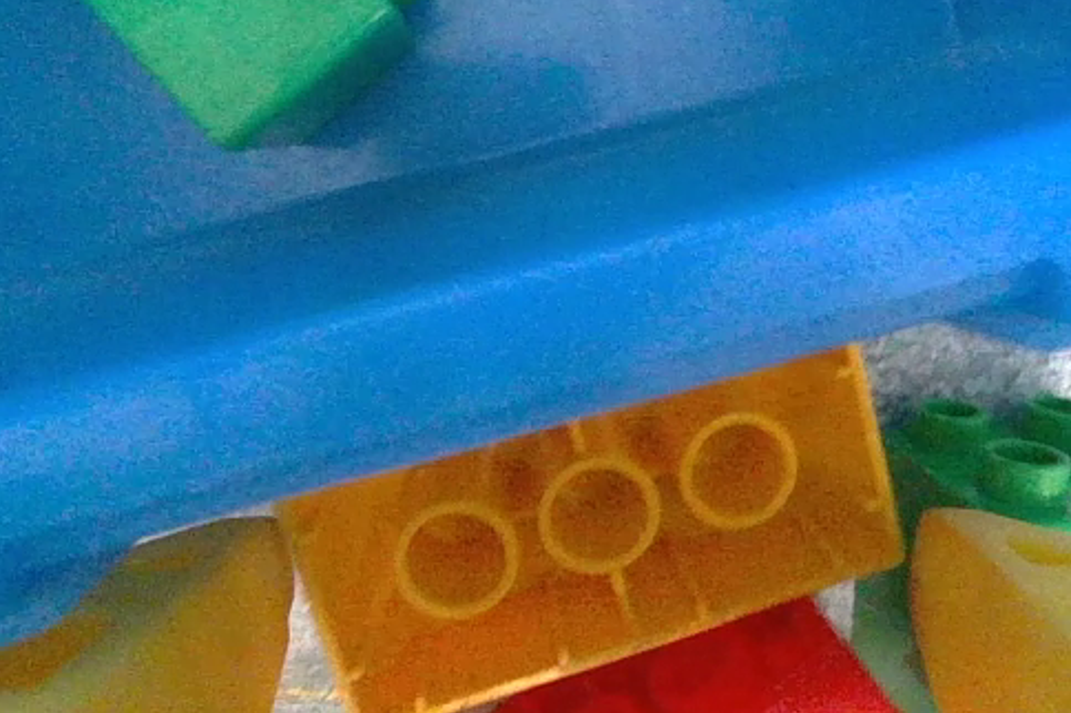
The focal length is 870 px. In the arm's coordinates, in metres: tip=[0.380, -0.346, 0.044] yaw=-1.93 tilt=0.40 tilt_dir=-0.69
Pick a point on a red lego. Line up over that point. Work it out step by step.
Red lego: pixel (764, 689)
Where the gripper would land: (598, 562)
Gap right in the picture ≈ 0.017 m
Gap up in the picture ≈ -0.012 m
Picture right, in the arm's axes = (cos(yaw), sin(yaw)) = (cos(-1.93), sin(-1.93)) = (-0.352, -0.936)
Picture up, in the arm's axes = (-sin(yaw), cos(yaw)) = (0.936, -0.352)
Move = gap right · picture right + gap up · picture up = 0.017 · (-0.352, -0.936) + (-0.012) · (0.936, -0.352) = (-0.017, -0.012) m
New position = tip + move = (0.380, -0.346) + (-0.017, -0.012) = (0.363, -0.358) m
Distance to move = √((-0.017)² + (-0.012)²) = 0.021 m
Lined up already (within 0.02 m)? 0.021 ≥ 0.02, so no
